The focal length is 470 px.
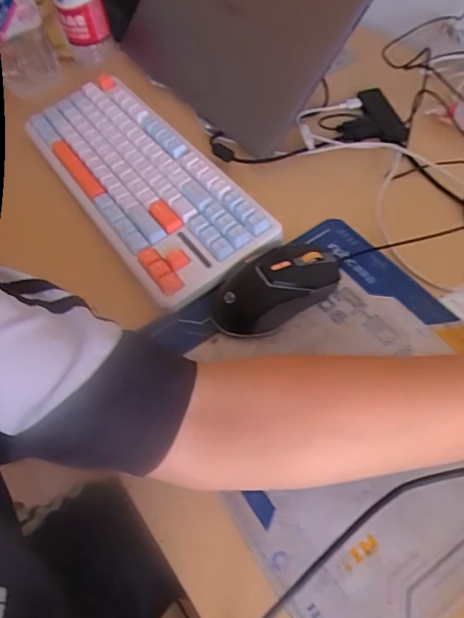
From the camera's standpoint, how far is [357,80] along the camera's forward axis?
64.7 cm

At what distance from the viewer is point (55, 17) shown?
680mm

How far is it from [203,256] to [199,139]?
0.703 ft

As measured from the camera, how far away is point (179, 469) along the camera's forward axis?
0.954 feet

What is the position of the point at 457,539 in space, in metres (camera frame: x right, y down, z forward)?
(0.146, 0.149, 0.301)

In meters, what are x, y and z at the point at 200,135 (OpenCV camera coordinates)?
(-0.038, -0.212, 0.572)

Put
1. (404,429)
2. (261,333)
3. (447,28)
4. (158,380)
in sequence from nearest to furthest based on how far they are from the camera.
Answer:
(404,429), (158,380), (261,333), (447,28)

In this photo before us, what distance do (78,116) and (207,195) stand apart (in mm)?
240

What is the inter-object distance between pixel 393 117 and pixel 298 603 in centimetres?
52.1

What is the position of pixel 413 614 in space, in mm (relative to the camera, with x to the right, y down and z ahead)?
(110, 186, 283)

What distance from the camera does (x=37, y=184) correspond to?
58.9 cm

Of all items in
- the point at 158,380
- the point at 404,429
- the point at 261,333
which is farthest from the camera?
the point at 261,333

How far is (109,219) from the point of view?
0.47 metres

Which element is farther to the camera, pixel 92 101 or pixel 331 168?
pixel 92 101

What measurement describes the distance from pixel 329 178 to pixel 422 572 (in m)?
0.39

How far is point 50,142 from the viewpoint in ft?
1.86

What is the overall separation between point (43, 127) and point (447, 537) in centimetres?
60.1

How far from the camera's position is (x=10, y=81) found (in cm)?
69.8

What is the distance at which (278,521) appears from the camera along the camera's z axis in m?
0.32

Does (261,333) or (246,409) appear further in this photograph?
(261,333)

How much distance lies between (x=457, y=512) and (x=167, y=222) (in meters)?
0.34

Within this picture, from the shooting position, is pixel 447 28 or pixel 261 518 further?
pixel 447 28

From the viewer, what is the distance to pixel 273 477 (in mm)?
284
